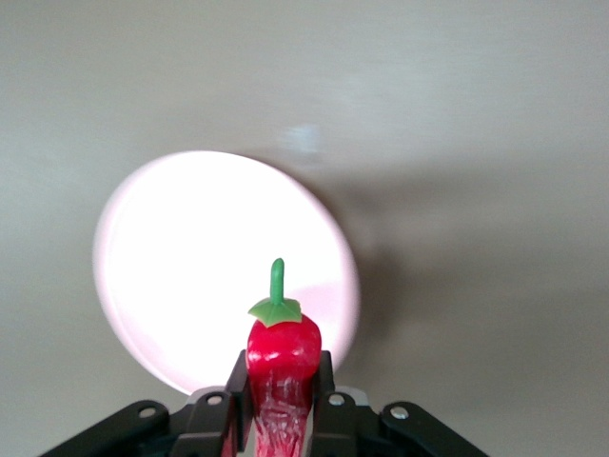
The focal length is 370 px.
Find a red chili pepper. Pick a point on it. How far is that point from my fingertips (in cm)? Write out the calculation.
Where the fingertips would meet: at (284, 372), depth ≈ 16.4 cm
Red chili pepper: at (284, 342), depth ≈ 13.6 cm
Forward = object depth - fingertip depth = 13.6 - 16.4 = -2.8 cm
Right of the fingertips ≈ 0.2 cm
Down from the fingertips ≈ -2.2 cm
Distance = √(forward² + right² + down²) = √((-2.8)² + 0.2² + (-2.2)²) = 3.6 cm
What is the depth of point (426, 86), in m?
0.229
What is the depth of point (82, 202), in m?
0.304
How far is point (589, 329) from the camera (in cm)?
24.1
